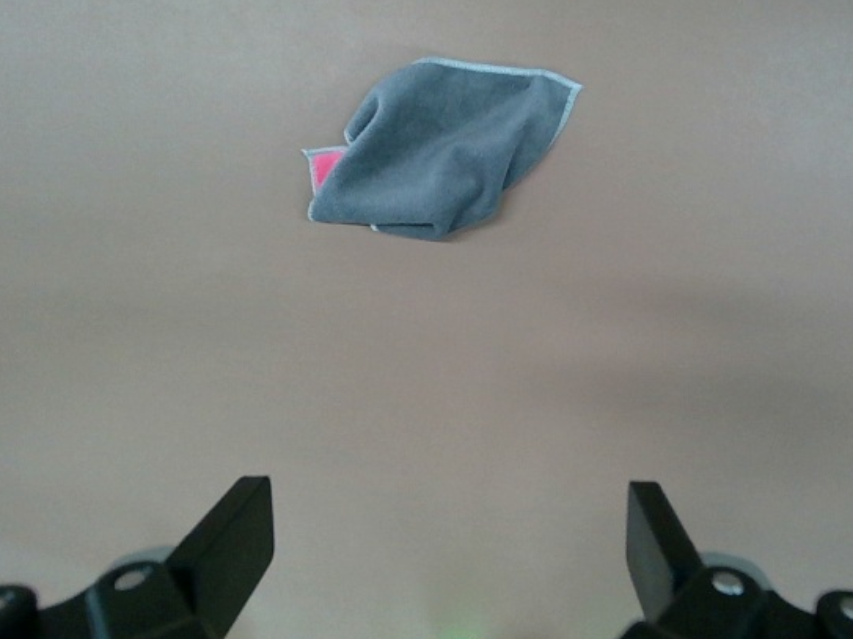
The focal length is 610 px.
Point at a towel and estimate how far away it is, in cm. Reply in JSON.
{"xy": [442, 148], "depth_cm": 54.5}
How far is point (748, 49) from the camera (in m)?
0.532
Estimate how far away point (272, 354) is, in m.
0.606
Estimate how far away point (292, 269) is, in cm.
58.8
